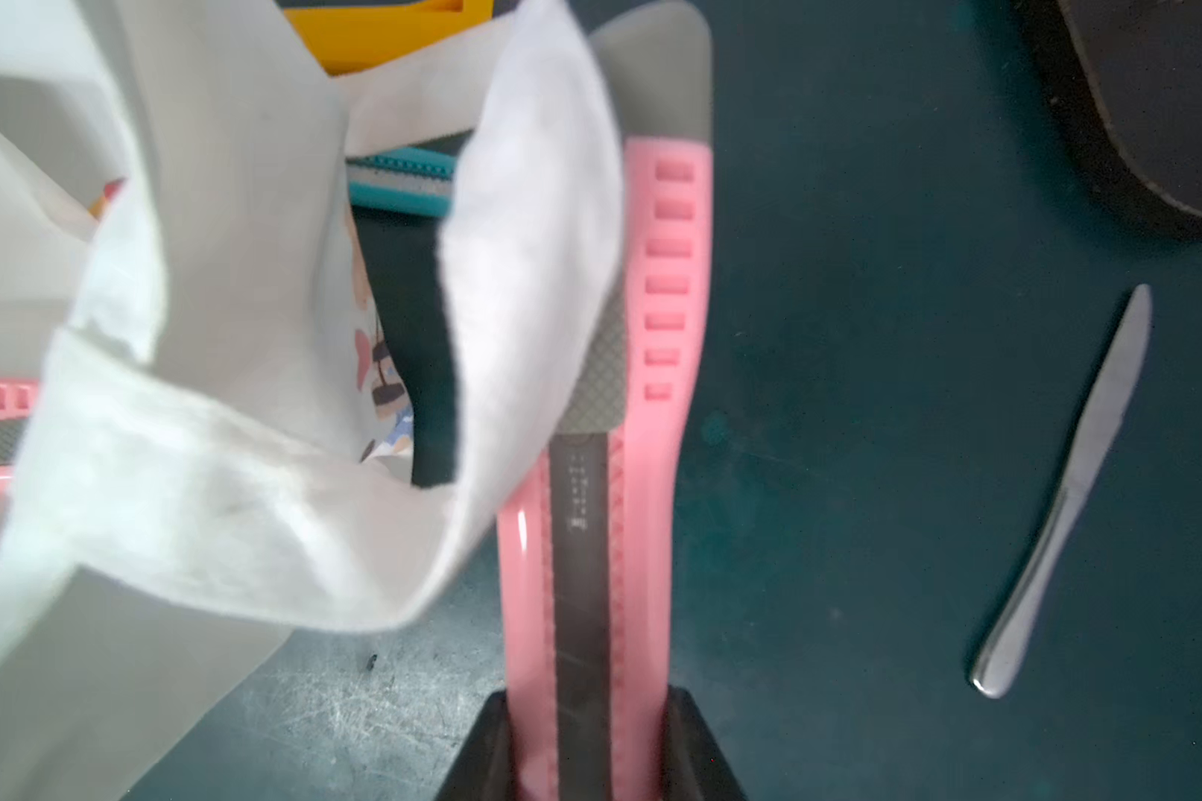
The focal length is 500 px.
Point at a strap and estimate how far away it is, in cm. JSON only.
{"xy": [235, 495], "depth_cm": 5.7}
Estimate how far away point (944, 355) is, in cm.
23.4
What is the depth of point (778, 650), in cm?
22.9
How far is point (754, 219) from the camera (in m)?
0.237
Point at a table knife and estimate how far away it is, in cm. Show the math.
Position in the image: (1066, 495)
Edge pixels: (984, 694), (1151, 299)
Apparent size = sqrt((1151 - 984)^2 + (694 - 299)^2) = 429 px
Actual size: about 18.9 cm
Distance = focal length * actual size / apparent size = 500 * 18.9 / 429 = 22.0 cm
